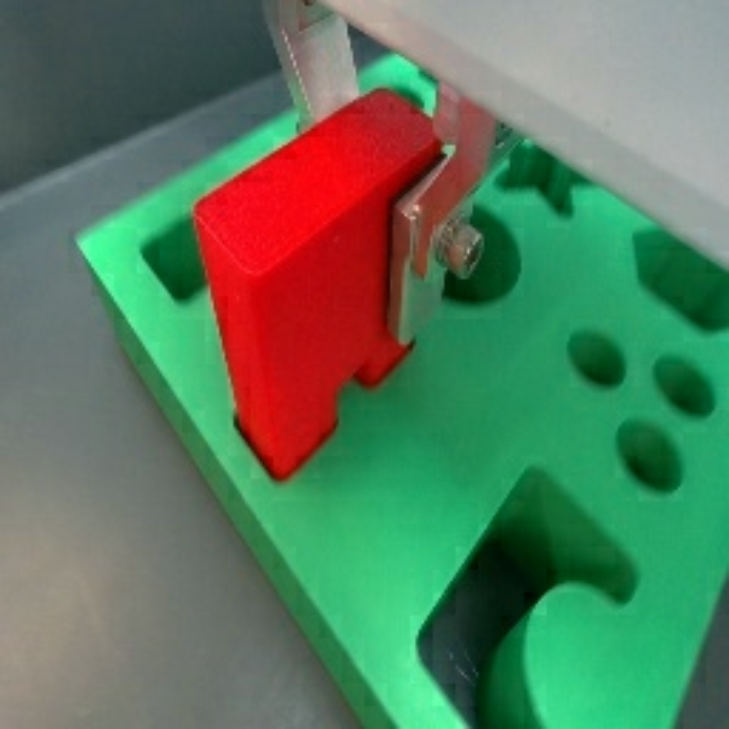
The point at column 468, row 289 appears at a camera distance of 22.7 cm.
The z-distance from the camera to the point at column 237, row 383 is 12.9 cm.
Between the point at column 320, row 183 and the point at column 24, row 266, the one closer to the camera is the point at column 320, row 183.
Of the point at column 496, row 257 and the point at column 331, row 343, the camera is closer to the point at column 331, row 343.
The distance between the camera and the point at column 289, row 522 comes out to 12.9 cm.
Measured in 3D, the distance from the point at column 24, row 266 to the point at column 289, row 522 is 20.8 cm.
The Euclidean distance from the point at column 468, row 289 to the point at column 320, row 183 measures 13.5 cm.
